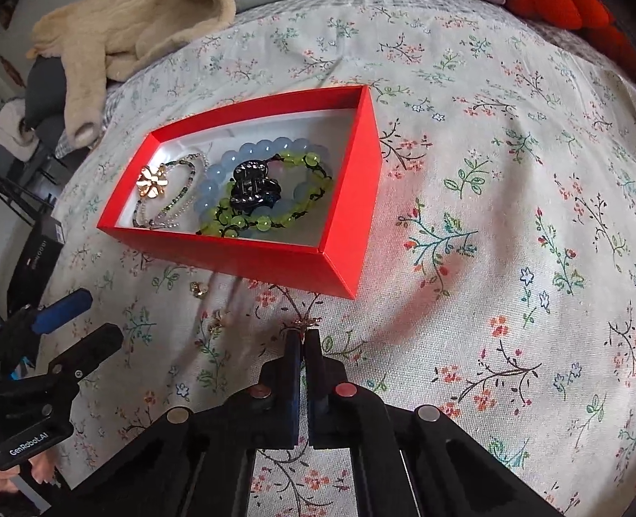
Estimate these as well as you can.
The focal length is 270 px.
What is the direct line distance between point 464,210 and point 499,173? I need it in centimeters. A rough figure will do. 4 cm
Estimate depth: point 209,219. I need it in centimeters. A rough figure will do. 12 cm
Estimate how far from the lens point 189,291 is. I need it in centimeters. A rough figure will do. 16 cm
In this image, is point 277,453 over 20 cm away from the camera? nope
